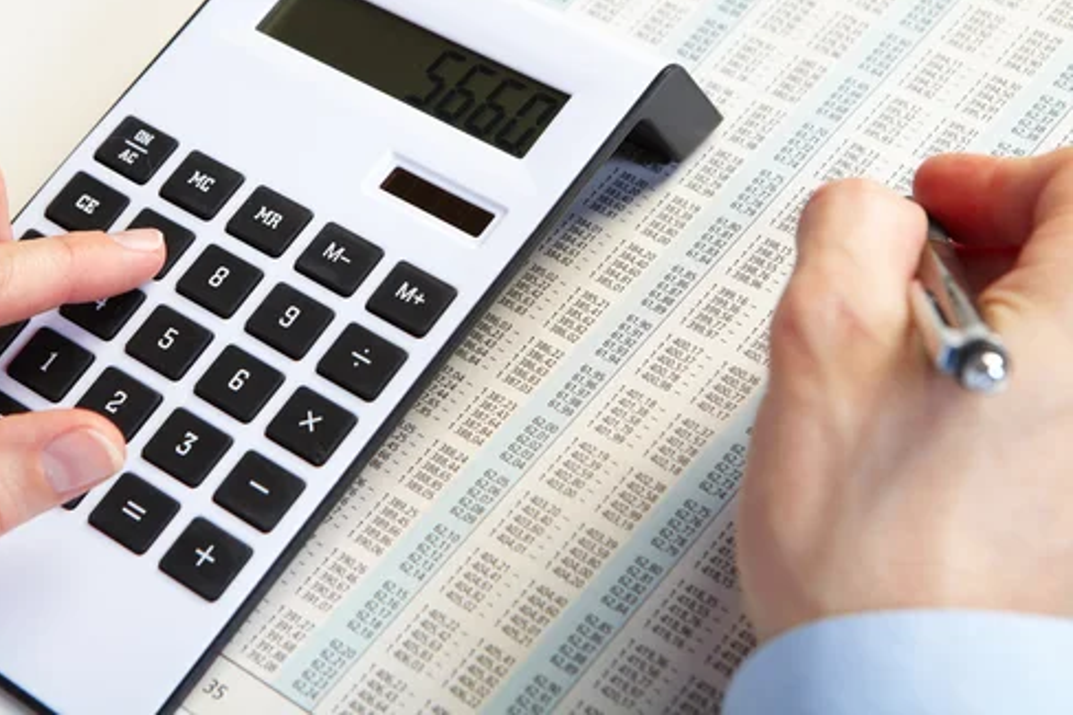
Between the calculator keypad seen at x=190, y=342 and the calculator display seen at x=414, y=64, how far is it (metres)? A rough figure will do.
0.10
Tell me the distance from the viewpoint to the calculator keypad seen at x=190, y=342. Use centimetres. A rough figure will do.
56
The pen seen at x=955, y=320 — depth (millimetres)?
461
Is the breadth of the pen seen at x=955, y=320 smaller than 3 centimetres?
Yes.
